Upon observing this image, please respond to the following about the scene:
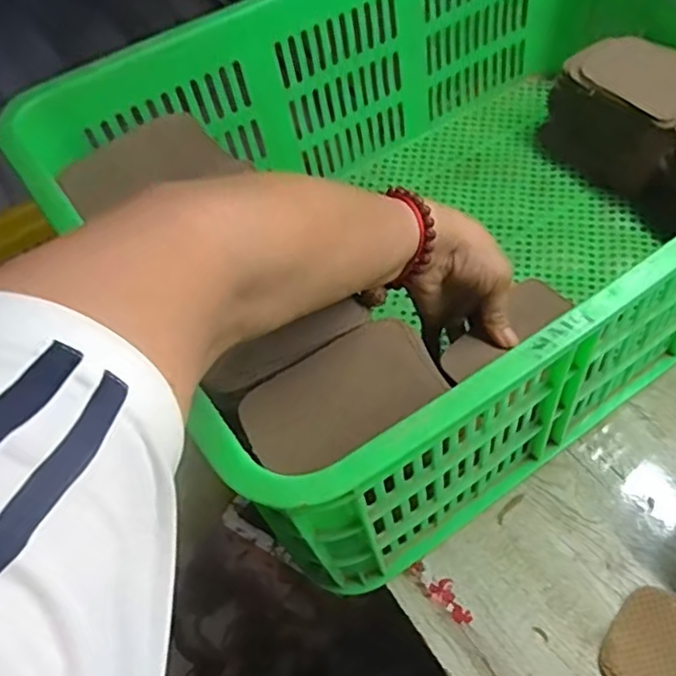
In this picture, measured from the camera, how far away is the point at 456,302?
19.53 inches

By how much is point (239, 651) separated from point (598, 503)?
0.724m

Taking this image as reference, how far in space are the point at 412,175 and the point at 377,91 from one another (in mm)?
90

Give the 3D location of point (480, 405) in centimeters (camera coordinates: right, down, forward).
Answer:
(7.5, 3.6, 31.4)

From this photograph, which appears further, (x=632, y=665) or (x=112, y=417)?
(x=632, y=665)

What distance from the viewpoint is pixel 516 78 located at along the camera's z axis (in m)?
0.825

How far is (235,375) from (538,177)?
47.7 centimetres

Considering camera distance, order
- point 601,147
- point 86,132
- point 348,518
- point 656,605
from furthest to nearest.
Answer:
point 601,147, point 86,132, point 656,605, point 348,518

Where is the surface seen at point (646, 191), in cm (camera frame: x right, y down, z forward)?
(33.9, -15.8, 67.0)

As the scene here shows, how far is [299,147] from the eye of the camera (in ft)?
2.305

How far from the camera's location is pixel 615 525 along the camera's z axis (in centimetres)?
45.3

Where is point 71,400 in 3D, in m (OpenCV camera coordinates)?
(-0.067, 0.018, 0.169)

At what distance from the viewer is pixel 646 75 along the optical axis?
63.2cm

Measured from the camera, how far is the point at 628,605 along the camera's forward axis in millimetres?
405

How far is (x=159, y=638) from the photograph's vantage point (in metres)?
0.183

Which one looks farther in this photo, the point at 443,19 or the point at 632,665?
the point at 443,19

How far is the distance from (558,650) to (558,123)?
565mm

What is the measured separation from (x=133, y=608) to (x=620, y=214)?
64.2 centimetres

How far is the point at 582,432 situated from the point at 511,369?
0.226 meters

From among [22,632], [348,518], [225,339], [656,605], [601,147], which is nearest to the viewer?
[22,632]

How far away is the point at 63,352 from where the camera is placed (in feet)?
0.580

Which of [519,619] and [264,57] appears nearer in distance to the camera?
[519,619]

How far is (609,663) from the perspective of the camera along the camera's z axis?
38.2 centimetres
